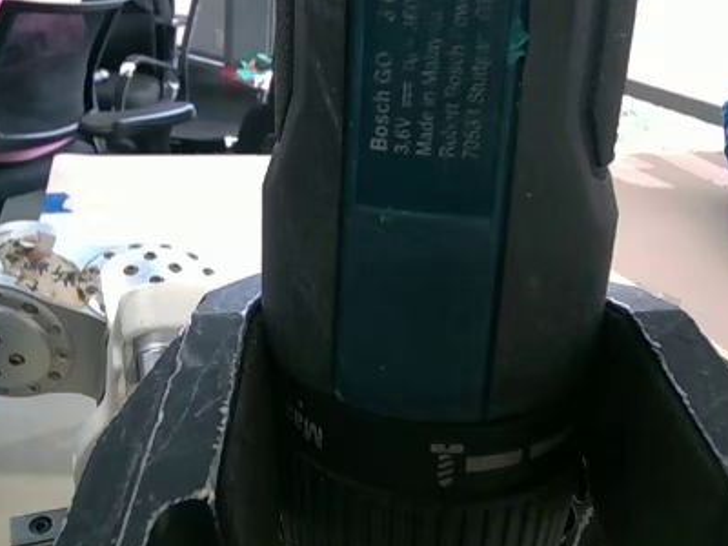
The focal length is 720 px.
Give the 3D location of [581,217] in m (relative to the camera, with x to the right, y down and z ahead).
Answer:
(0.020, -0.005, 0.065)

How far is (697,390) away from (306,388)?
37mm

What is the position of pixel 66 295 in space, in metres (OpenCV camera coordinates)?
(-0.109, 0.008, 0.267)

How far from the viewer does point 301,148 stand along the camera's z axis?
0.216 feet

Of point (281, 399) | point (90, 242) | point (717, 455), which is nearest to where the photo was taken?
point (717, 455)

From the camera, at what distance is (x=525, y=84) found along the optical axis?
60mm

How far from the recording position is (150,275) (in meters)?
0.276

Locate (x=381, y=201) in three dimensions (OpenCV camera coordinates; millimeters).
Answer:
(2, -7, 64)

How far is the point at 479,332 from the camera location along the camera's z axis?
0.067 metres

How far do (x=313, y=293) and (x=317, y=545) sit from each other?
0.032 metres

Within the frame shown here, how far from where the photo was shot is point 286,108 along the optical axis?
67 mm

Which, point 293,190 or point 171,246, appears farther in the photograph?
point 171,246

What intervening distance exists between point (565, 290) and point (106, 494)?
0.044 meters

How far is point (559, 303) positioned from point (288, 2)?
0.124ft

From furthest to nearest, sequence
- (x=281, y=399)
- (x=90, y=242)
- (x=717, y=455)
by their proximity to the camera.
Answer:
(x=90, y=242) → (x=281, y=399) → (x=717, y=455)

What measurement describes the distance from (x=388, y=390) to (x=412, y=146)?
0.078 feet

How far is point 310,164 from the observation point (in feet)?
0.216

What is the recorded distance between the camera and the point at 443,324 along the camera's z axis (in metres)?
0.067

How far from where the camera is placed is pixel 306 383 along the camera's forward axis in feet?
0.242

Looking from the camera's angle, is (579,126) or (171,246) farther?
(171,246)

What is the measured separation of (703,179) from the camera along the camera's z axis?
0.755 metres
